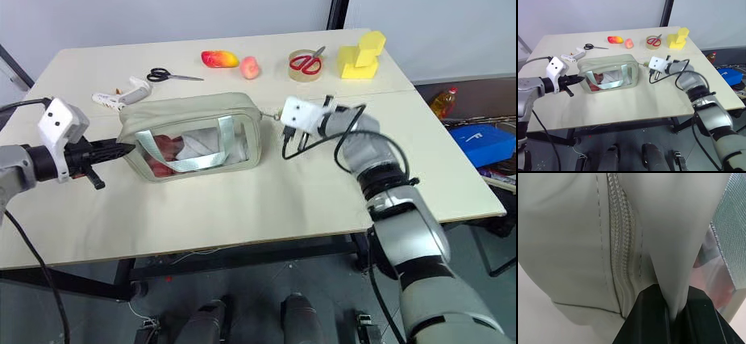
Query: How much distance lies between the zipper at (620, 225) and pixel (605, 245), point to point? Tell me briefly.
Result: Straight-line distance, the zipper at (620, 225) to pixel (605, 245): 0.4 in.
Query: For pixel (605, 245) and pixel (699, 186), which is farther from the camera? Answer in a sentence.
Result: Measured from the camera, the farther of pixel (605, 245) and pixel (699, 186) is pixel (605, 245).
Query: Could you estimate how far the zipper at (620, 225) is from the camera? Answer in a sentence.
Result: Seen from the camera, the zipper at (620, 225) lies at a depth of 3.4 in.
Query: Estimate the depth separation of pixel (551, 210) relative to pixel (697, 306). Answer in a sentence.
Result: The depth of pixel (551, 210) exceeds that of pixel (697, 306) by 1.1 in.
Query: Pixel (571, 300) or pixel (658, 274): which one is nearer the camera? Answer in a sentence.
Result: Between pixel (571, 300) and pixel (658, 274), the one more in the foreground is pixel (658, 274).
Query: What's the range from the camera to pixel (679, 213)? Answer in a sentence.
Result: From the lens, pixel (679, 213) is about 2.6 in away.
